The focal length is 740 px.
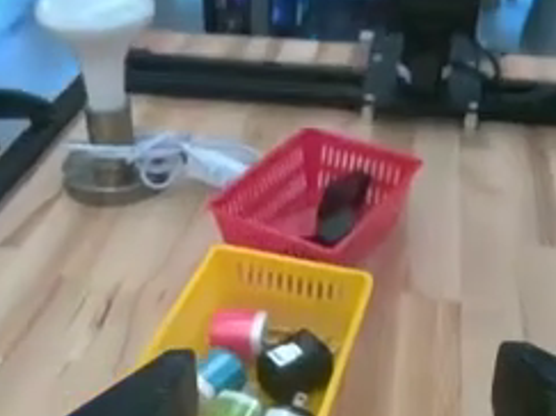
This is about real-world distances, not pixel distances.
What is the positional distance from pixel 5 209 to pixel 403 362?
1.237 ft

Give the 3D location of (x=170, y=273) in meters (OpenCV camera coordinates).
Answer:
(-0.083, 0.051, 0.576)

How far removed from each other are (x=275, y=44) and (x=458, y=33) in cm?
28.1

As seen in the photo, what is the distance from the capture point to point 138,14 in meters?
0.59

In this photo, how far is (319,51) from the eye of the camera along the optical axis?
945 mm

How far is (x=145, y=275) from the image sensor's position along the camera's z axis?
576 mm

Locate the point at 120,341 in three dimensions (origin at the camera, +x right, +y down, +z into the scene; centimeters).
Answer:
(-11.0, 9.4, 51.4)

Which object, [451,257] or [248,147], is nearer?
[451,257]

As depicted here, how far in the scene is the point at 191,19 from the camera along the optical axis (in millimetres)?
3166

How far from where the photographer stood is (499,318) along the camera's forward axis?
52.9 centimetres

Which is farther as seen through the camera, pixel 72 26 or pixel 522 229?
pixel 522 229

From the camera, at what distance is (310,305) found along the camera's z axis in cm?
50.2

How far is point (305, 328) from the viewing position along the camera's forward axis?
509 mm

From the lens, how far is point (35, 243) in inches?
24.11

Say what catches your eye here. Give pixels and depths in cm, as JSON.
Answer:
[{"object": "white lamp", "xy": [94, 62], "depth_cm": 61.4}]

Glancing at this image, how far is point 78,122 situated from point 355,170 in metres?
0.31

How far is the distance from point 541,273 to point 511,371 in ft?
1.65

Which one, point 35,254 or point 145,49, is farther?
point 145,49
